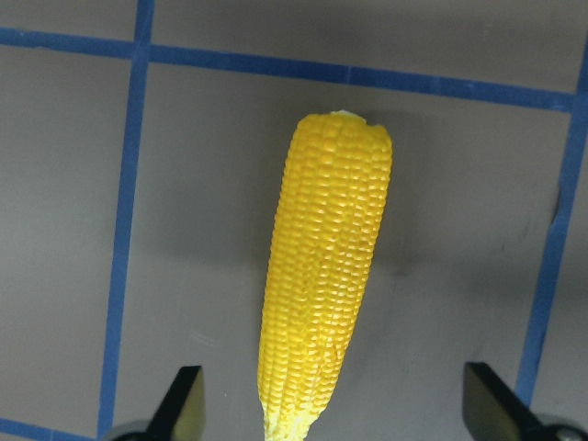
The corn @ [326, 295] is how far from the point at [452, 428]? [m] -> 0.119 m
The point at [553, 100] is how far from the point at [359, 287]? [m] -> 0.138 m
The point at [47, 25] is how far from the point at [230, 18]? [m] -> 0.106 m
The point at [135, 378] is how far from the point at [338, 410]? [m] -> 0.123 m
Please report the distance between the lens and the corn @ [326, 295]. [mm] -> 197 mm
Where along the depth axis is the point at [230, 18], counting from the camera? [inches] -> 9.0 in
